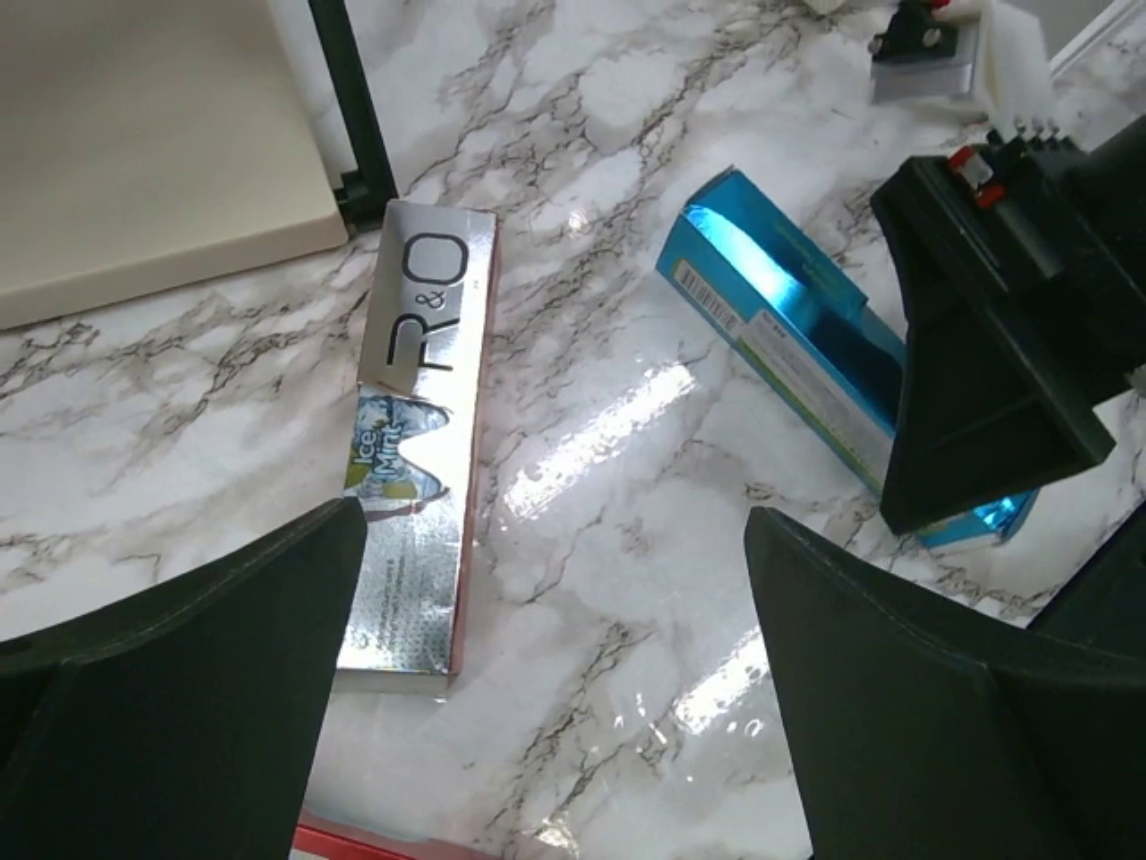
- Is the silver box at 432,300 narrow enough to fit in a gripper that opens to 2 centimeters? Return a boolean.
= False
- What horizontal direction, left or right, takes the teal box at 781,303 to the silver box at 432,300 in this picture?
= left
